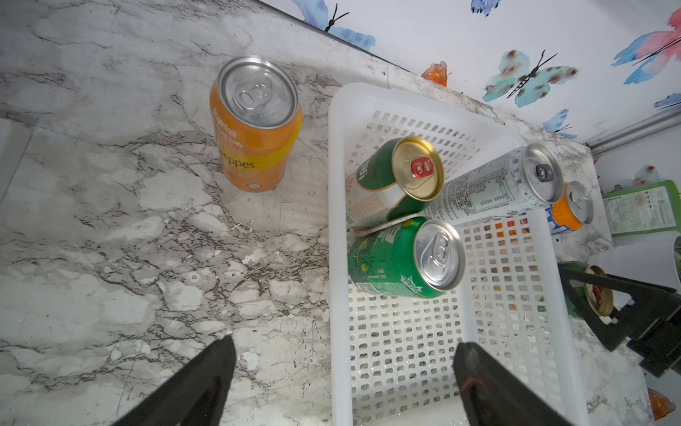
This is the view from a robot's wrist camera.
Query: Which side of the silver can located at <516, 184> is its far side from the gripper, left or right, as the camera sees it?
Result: right
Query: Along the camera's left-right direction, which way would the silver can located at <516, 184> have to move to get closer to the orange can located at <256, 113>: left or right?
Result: left
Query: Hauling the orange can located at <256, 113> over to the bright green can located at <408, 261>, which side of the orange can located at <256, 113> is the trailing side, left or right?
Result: left
